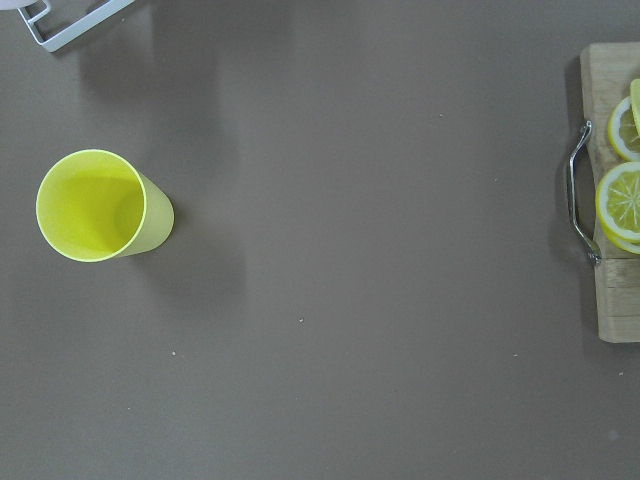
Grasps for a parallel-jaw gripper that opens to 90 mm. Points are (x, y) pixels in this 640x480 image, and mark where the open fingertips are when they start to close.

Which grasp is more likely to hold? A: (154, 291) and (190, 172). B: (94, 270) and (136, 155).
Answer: B

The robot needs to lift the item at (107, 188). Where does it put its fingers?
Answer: [[94, 271], [130, 152]]

